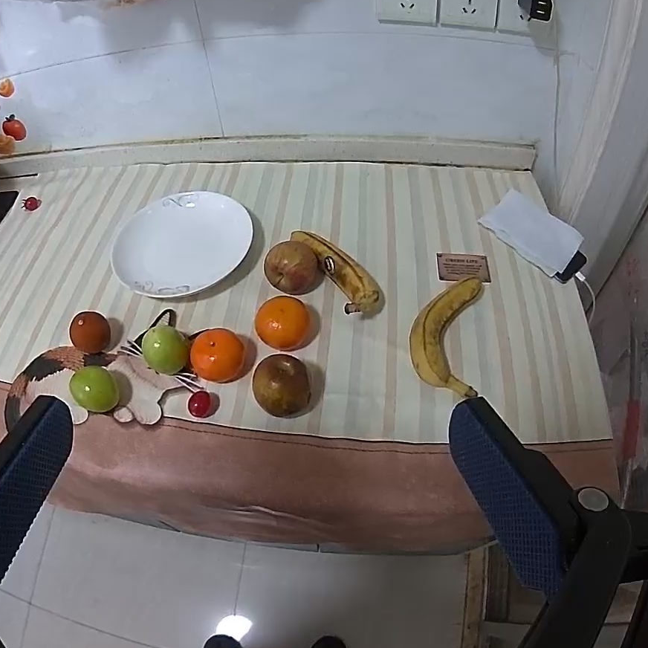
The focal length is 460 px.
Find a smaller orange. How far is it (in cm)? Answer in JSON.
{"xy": [218, 353], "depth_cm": 49.9}
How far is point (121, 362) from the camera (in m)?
0.556
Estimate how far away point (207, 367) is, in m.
0.500
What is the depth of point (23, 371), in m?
0.562
